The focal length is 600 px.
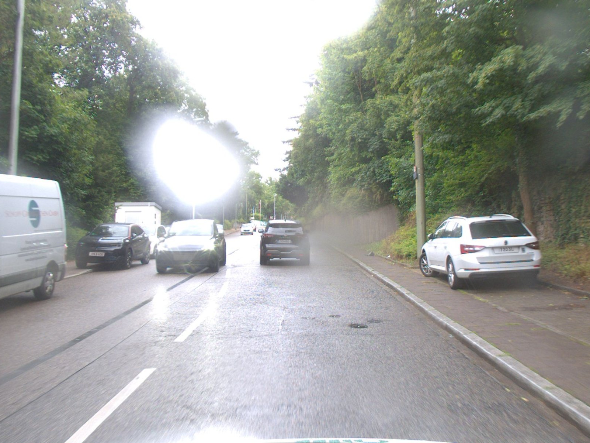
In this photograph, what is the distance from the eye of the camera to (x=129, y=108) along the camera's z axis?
56.0 metres

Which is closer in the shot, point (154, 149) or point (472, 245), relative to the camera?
point (472, 245)

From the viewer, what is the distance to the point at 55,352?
7351 millimetres

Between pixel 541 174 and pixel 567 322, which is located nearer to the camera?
pixel 567 322

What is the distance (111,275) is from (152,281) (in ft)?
9.44

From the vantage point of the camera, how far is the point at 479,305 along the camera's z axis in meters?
10.3

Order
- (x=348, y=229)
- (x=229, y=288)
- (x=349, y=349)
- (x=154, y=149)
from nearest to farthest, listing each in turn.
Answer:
(x=349, y=349) → (x=229, y=288) → (x=348, y=229) → (x=154, y=149)

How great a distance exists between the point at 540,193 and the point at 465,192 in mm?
4350

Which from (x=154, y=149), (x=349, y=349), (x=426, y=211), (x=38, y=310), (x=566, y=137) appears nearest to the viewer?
(x=349, y=349)

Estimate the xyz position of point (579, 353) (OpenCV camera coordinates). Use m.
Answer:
(3.11, 1.37, 6.43)

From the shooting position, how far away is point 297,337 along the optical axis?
27.0 feet

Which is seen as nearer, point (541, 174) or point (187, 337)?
point (187, 337)

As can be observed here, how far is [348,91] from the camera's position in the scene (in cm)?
4114

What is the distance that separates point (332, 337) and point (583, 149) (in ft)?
30.4

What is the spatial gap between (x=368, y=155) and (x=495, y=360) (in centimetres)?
3288

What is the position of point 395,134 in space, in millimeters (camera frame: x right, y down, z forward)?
(5425, -4463, 32069)

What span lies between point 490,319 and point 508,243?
3505 mm

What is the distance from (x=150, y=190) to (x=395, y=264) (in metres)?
38.1

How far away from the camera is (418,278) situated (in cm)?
1522

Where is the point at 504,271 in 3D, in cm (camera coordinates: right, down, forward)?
(418, 94, 1180)

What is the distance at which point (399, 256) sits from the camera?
73.1ft

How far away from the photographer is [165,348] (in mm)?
7471

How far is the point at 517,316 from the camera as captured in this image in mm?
9179
